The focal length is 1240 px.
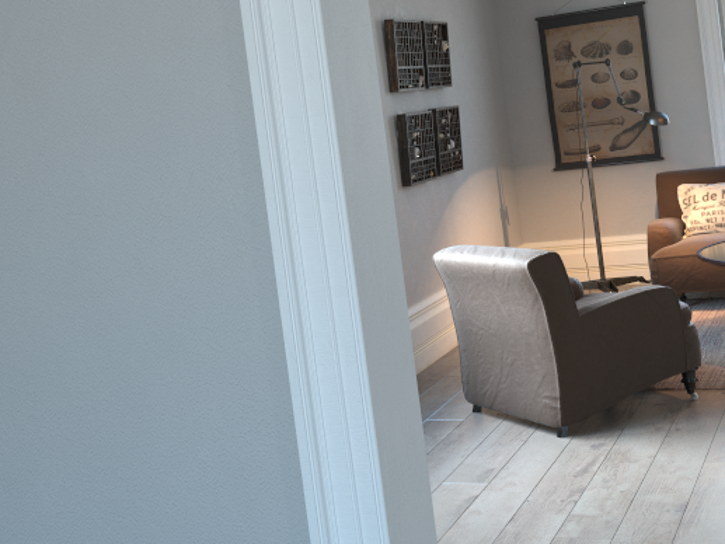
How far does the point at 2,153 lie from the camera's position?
2.32 metres

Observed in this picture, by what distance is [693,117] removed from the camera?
8.84 metres

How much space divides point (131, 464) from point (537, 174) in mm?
7289

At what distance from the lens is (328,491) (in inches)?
84.7

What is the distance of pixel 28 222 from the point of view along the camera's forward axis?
2324mm

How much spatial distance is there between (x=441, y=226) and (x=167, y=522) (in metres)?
5.50

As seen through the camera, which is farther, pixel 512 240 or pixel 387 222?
pixel 512 240

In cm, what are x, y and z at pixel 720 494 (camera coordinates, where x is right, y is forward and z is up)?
(123, 447, -76)

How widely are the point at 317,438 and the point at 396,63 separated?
5.08 meters

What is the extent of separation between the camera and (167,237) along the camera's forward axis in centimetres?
222

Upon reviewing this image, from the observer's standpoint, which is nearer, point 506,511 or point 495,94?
point 506,511

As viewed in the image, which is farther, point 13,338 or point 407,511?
point 13,338

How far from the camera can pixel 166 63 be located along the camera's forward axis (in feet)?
7.09

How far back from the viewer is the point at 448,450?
5.40 meters

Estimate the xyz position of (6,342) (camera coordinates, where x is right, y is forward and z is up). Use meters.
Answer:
(-0.69, 2.39, -0.14)

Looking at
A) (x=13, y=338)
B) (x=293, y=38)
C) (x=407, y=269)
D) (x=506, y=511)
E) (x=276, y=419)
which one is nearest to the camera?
(x=293, y=38)

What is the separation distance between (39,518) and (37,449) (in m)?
0.14

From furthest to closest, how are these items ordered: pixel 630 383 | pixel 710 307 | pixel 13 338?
pixel 710 307 > pixel 630 383 > pixel 13 338

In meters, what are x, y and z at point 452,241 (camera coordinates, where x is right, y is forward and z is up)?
(0.56, 7.88, 0.19)

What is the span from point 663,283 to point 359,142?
5977mm

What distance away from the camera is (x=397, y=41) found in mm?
7027

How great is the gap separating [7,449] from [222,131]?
79cm

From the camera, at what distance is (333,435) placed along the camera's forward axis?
2.13 m
